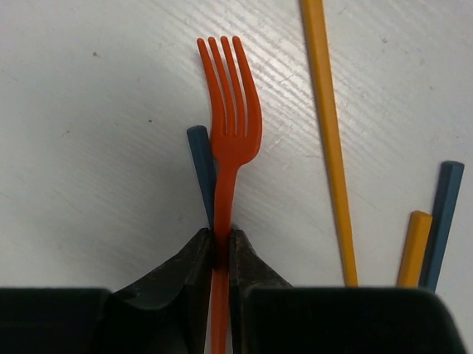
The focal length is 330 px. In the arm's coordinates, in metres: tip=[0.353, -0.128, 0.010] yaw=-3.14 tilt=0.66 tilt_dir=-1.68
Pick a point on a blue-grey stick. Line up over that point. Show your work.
Blue-grey stick: at (451, 171)
Going straight down, the gripper lands at: (221, 236)
Gap right in the picture ~ 0.102 m
Gap up in the picture ~ 0.031 m
Picture right, in the arm's axes = (cos(yaw), sin(yaw)) = (cos(-3.14), sin(-3.14)) = (-1.000, -0.002)
Picture up, in the arm's axes = (-sin(yaw), cos(yaw)) = (0.002, -1.000)
Move = gap right * picture right + gap up * picture up = 0.102 * (-1.000, -0.002) + 0.031 * (0.002, -1.000) = (-0.102, -0.031) m
New position = tip + move = (0.353, -0.128) + (-0.102, -0.031) = (0.251, -0.159) m
Distance to move = sqrt((-0.102)**2 + (-0.031)**2) = 0.107 m
Lined up before moving (within 0.02 m)? 0.107 >= 0.02, so no
